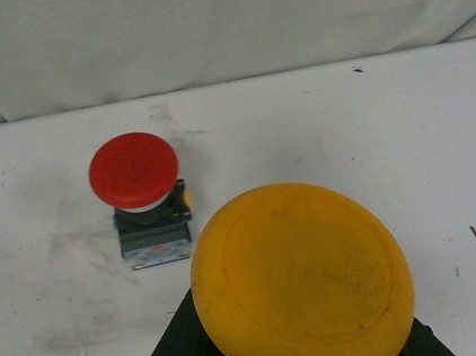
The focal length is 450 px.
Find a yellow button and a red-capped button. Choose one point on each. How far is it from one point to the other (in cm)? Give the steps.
Yellow button: pixel (301, 284), depth ≈ 6.9 cm
Red-capped button: pixel (133, 168), depth ≈ 19.0 cm
Difference in the image plane ≈ 5.4 cm
Depth difference = 19.0 - 6.9 = 12.1 cm
Straight-line distance = sqrt(difference in the image plane^2 + depth difference^2) = sqrt(5.4^2 + 12.1^2) = 13.3 cm
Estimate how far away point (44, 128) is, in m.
0.30
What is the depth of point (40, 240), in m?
0.25
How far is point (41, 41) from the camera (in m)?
0.23
